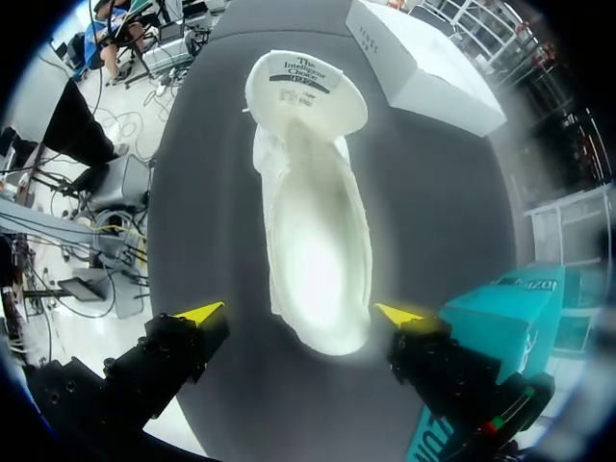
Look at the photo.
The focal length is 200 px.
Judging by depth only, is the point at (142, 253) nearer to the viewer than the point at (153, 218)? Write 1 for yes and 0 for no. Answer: 0
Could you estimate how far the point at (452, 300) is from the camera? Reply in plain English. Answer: The camera is 232 millimetres from the point at (452, 300).
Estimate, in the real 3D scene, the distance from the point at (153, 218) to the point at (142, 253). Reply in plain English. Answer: About 809 millimetres apart.
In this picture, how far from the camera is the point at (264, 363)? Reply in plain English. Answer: About 205 millimetres.
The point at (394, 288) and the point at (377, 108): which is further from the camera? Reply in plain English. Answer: The more distant is the point at (377, 108).
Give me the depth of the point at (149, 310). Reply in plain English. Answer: Estimated at 782 millimetres.
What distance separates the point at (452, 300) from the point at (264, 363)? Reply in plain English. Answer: Roughly 280 millimetres.
